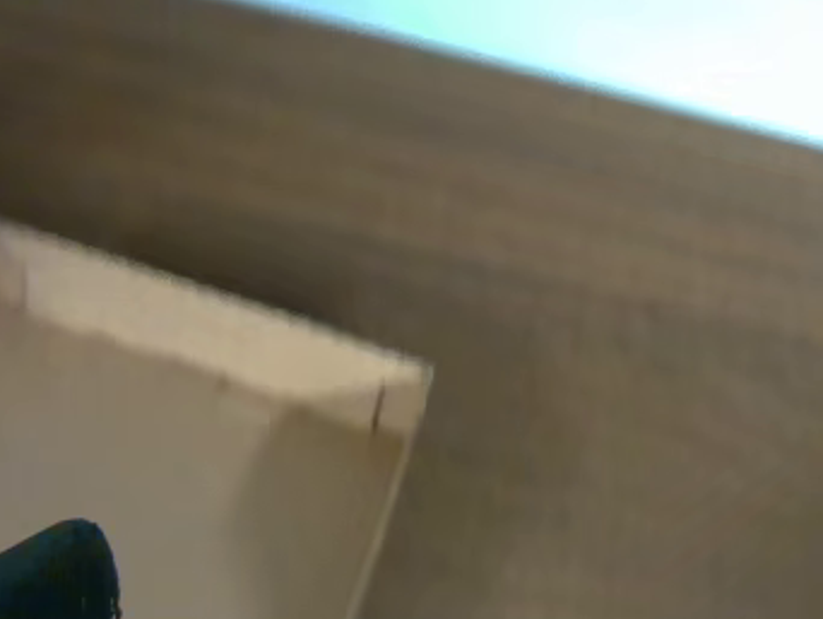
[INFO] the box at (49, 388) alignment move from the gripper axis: 8.6 inches left, then 5.5 inches down
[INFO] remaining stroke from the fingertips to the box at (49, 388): 9.5 inches
